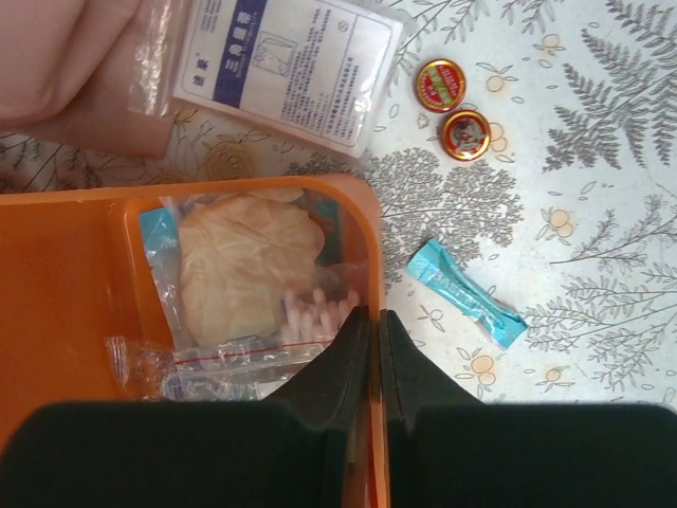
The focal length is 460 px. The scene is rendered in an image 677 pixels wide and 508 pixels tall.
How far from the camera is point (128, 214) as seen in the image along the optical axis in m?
0.25

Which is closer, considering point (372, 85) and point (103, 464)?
point (103, 464)

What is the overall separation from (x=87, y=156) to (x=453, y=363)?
237mm

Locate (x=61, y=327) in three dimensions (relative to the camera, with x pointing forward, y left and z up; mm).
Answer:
(214, 122, -33)

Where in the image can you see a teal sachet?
[467,293]

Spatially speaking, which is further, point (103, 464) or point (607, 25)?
point (607, 25)

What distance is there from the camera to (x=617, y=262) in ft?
0.78

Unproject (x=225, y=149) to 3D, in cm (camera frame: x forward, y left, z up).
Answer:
(25.2, 6.0, 5.6)

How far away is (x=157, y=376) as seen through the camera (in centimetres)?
24.6

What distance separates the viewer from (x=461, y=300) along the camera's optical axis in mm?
248

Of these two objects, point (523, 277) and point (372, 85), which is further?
point (523, 277)

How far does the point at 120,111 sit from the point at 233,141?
0.184 ft

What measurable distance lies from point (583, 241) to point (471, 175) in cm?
7.3

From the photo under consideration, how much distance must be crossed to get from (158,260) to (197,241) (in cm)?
2.9

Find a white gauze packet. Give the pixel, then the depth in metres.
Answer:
(281, 64), 0.214 metres

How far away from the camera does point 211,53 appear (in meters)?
0.22

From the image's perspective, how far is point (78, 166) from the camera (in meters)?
0.27

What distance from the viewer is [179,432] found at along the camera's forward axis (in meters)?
0.03

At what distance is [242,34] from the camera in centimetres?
21.4
